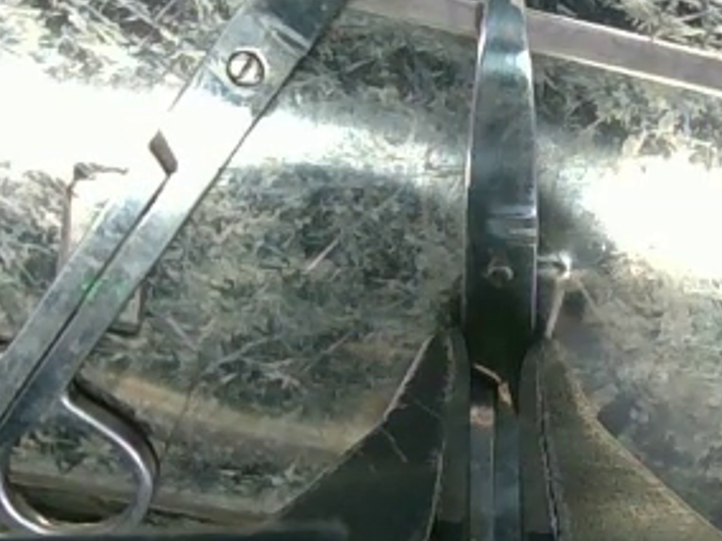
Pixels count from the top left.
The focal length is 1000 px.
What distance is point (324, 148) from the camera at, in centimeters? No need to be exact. 14 cm.
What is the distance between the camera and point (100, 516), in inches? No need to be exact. 7 in.
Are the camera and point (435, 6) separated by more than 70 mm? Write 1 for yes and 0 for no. 1
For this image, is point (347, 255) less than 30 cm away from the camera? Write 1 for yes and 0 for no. 1
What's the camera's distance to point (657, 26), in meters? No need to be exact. 0.13 m.
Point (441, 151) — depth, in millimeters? 137 mm.
